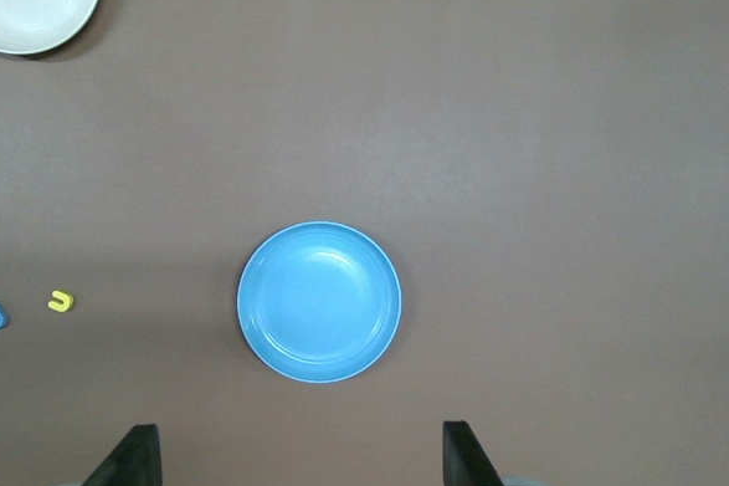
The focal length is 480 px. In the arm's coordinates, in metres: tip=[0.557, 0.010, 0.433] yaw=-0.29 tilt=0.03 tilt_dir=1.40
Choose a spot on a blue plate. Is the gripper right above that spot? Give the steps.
Blue plate: pixel (319, 292)
Where the gripper would land: (323, 273)
Gap right in the image ≈ -0.004 m
Gap up in the image ≈ -0.024 m
Image right, in the arm's axes = (cos(yaw), sin(yaw)) = (cos(-0.29), sin(-0.29)) = (0.958, -0.286)
Image up, in the arm's axes = (-sin(yaw), cos(yaw)) = (0.286, 0.958)
Move = gap right × image right + gap up × image up = -0.004 × (0.958, -0.286) + (-0.024) × (0.286, 0.958) = (-0.011, -0.022) m
Goal = tip + move = (0.557, 0.010) + (-0.011, -0.022) = (0.546, -0.012) m
Distance to move = √((-0.011)² + (-0.022)²) = 0.025 m
Lined up (within 0.02 m)? 0.025 ≥ 0.02, so no
